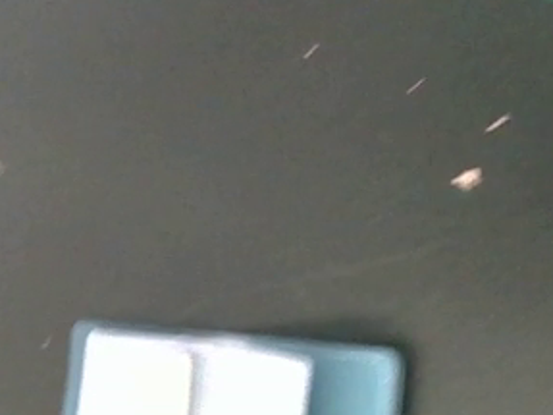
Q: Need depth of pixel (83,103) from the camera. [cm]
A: 35.5 cm
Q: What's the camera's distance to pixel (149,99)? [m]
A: 0.325 m
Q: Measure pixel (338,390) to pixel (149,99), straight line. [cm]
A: 15.7 cm
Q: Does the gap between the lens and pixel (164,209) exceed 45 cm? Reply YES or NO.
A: NO
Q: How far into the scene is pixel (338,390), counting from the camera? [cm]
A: 23.0 cm
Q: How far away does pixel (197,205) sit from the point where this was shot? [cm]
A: 29.5 cm
